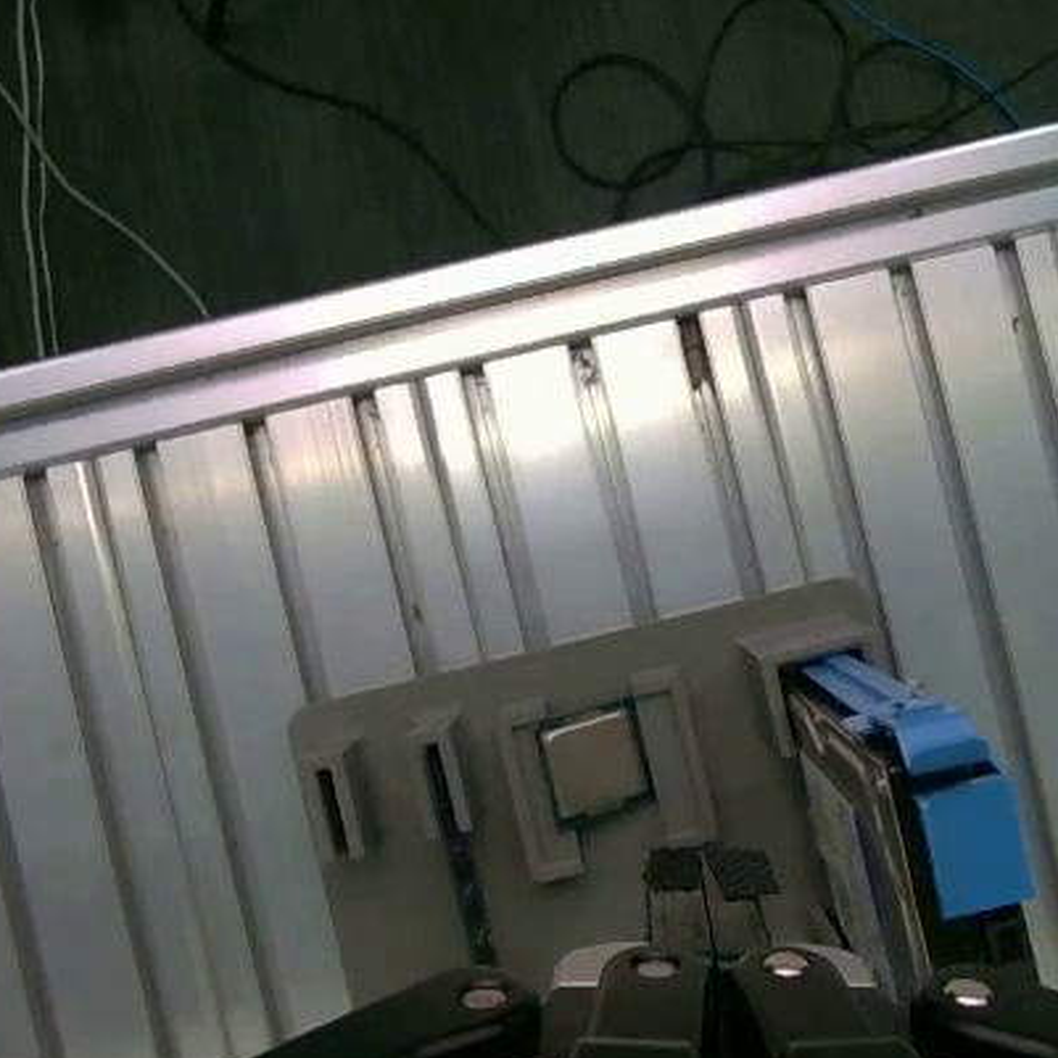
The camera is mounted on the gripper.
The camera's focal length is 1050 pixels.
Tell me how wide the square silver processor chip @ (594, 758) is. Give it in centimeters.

3.2 centimeters.

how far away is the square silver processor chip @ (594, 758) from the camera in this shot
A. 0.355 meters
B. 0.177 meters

A

